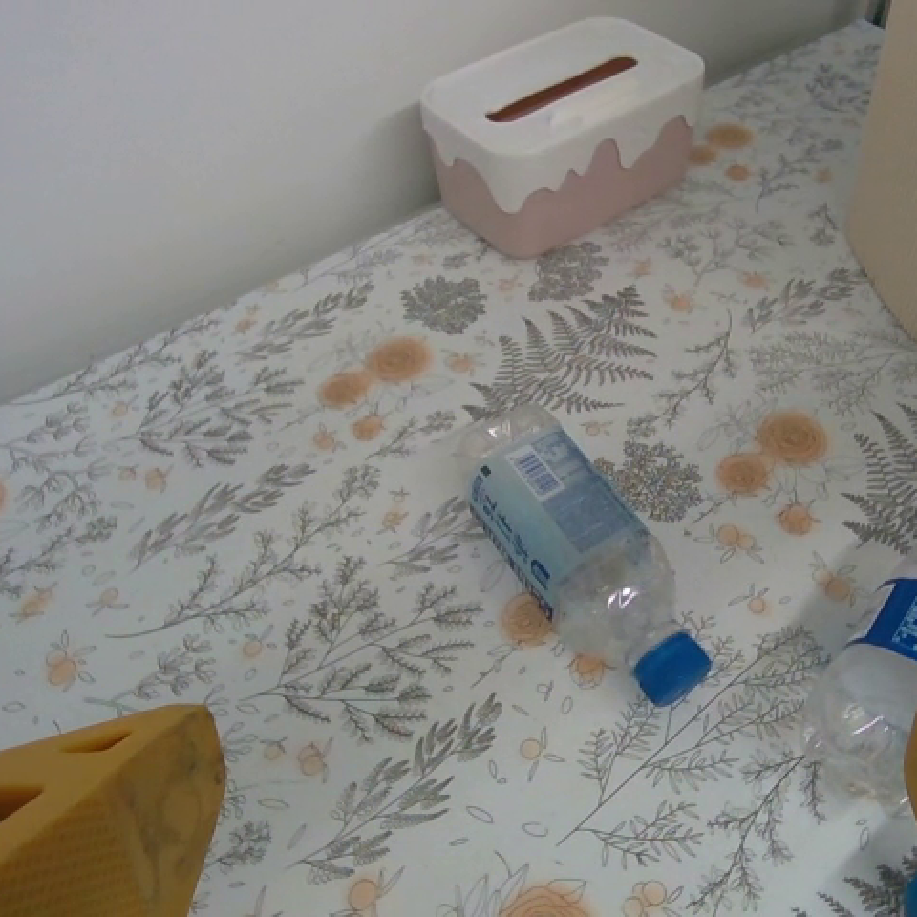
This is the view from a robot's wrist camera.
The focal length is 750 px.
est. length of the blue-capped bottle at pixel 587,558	17 centimeters
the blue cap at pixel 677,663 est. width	3 centimeters
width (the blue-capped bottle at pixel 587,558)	6 centimeters
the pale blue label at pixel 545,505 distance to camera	36 centimeters
